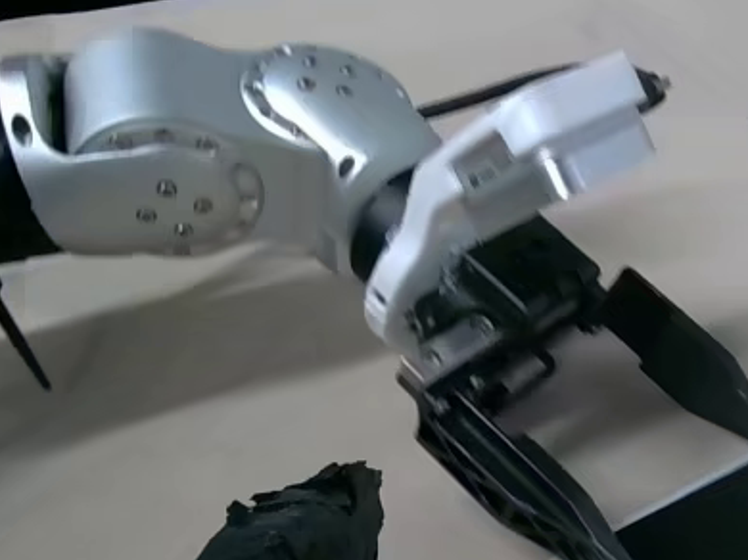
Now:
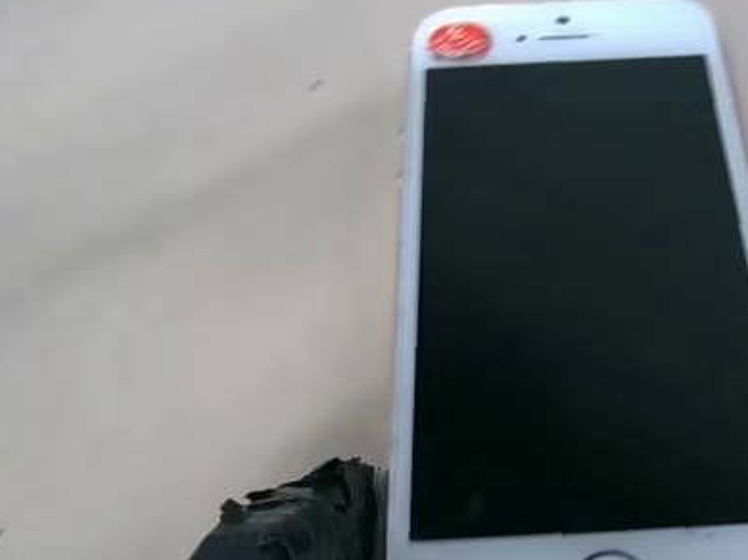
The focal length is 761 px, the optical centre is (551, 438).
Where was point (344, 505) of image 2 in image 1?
on the gripper
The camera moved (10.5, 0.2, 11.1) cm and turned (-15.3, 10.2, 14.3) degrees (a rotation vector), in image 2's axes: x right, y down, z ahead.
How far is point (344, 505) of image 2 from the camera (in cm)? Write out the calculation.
Match in image 1: it moves with the camera, so can't triangulate
Estimated depth ~ 9.0 cm
